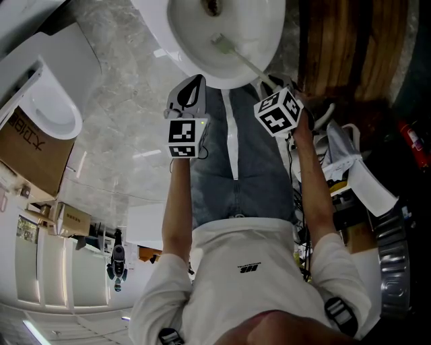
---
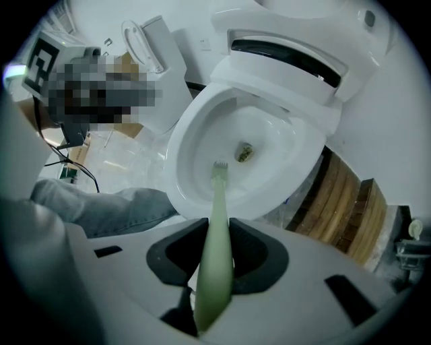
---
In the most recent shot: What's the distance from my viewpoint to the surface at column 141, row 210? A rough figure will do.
27 centimetres

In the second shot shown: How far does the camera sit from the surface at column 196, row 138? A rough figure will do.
33 centimetres

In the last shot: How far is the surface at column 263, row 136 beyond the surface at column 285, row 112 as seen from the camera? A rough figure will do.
13 centimetres

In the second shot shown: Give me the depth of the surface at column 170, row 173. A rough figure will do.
25 centimetres

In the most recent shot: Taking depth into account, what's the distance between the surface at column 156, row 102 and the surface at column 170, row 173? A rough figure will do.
66 centimetres

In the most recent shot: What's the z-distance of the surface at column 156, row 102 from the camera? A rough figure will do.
57 centimetres

